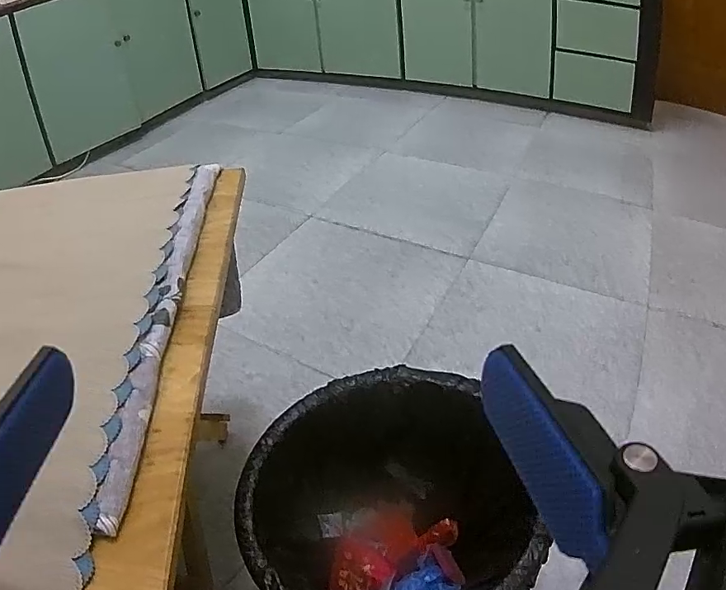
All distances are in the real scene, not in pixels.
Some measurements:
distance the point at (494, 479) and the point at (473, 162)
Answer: approx 128.8 cm
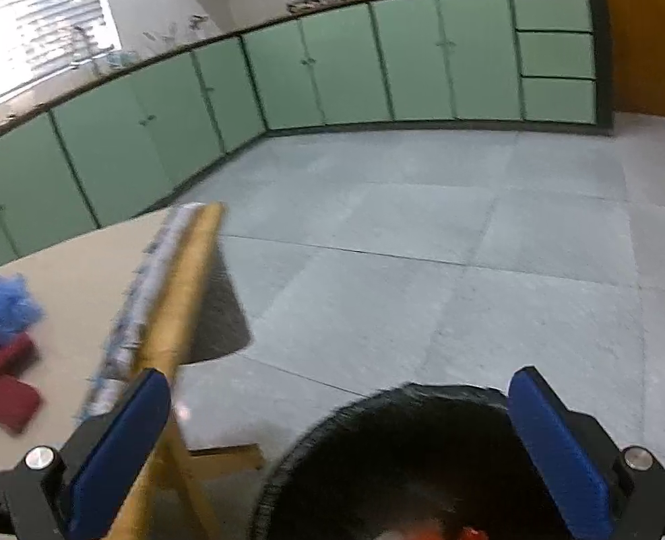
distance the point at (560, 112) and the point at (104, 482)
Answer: approx 208.8 cm
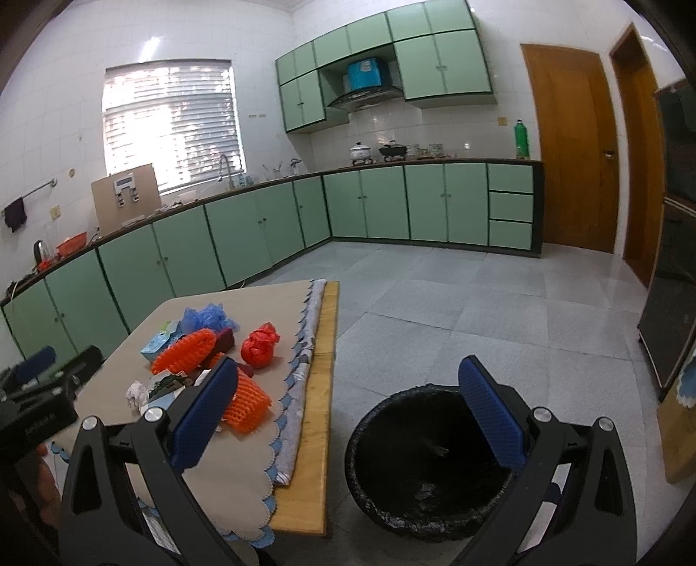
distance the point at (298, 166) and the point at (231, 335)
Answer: approx 298.3 cm
